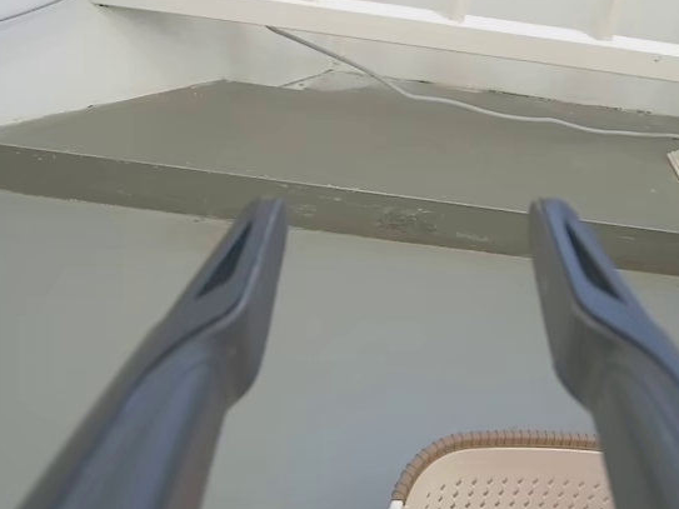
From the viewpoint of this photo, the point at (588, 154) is 34.9 inches away.
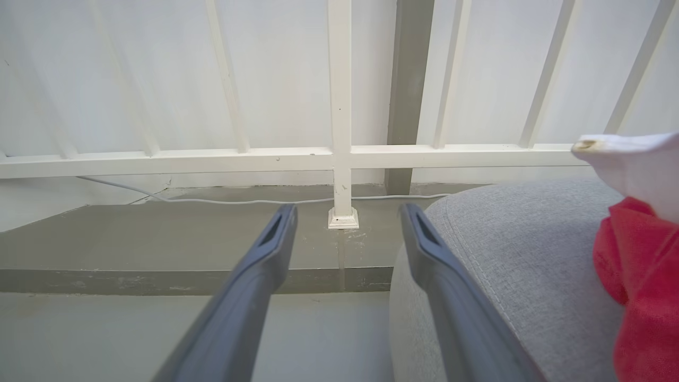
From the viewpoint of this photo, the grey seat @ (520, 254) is 7.2 inches away.
